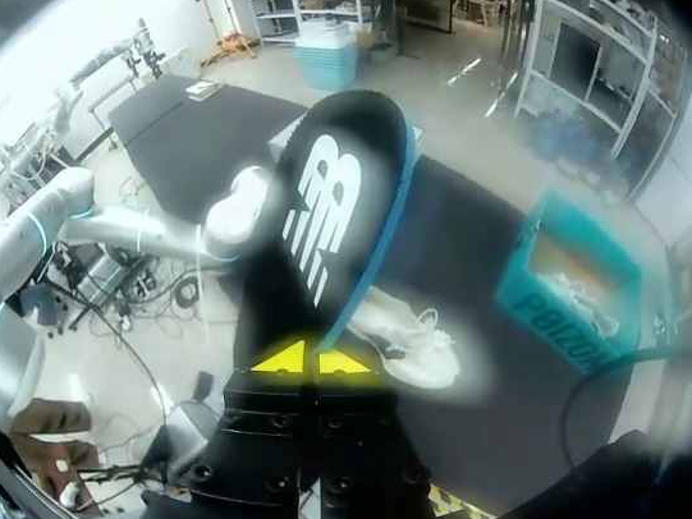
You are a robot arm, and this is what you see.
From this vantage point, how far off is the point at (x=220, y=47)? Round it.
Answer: 326 centimeters
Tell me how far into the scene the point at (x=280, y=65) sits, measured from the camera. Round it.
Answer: 294 centimeters
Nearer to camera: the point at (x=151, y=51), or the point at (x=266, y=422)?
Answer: the point at (x=266, y=422)
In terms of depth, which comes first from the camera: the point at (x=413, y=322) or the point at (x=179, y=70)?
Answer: the point at (x=413, y=322)
